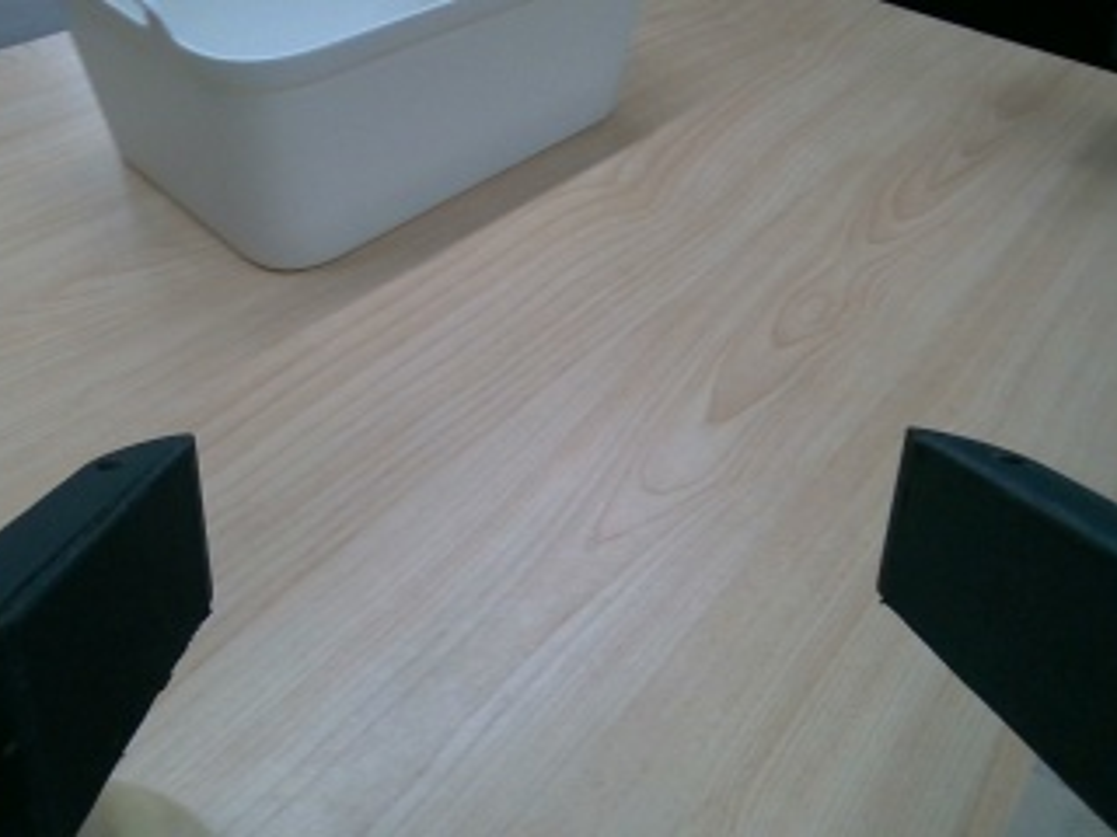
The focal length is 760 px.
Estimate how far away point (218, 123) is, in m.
0.277
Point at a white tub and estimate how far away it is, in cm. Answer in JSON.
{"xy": [312, 113], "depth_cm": 27.6}
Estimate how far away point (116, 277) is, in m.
0.323
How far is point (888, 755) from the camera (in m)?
0.205
